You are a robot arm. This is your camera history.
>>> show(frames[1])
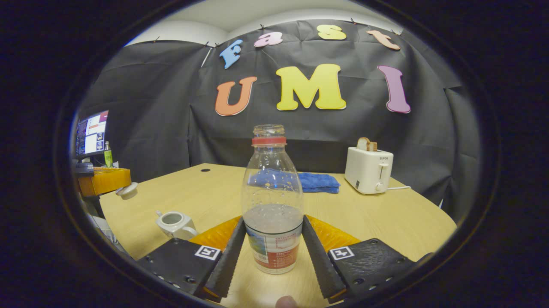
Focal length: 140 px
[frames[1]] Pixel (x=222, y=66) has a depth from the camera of 75 centimeters.
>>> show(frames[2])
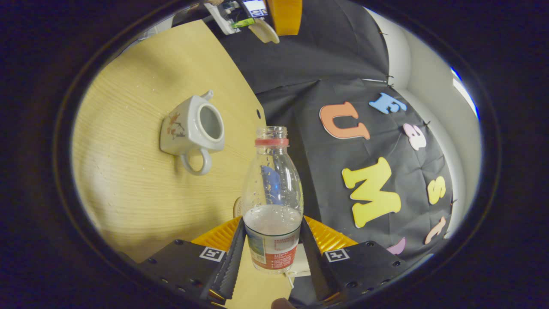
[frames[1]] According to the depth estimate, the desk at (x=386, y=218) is 25 centimeters from the camera.
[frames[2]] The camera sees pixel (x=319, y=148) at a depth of 72 centimeters.
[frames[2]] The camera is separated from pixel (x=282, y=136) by 11 centimeters.
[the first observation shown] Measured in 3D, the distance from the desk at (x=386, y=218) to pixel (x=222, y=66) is 130 centimeters.
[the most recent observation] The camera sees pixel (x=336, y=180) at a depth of 68 centimeters.
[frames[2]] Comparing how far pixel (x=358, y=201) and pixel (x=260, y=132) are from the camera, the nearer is pixel (x=260, y=132).
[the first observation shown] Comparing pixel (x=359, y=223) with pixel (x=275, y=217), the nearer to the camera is pixel (x=275, y=217).
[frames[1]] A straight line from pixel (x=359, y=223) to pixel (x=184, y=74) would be 143 centimeters long.
